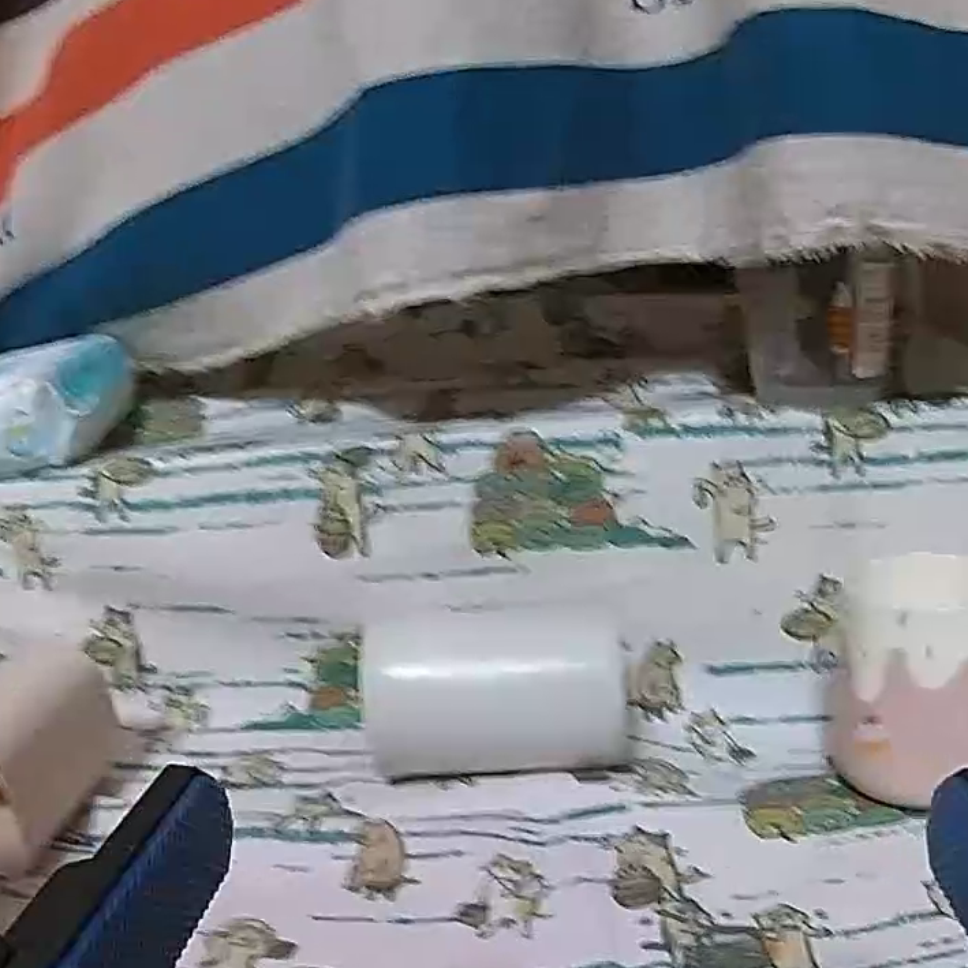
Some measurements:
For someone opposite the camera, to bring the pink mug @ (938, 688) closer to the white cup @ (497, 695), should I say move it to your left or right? right
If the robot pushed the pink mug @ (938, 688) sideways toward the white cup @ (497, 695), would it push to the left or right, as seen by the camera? left
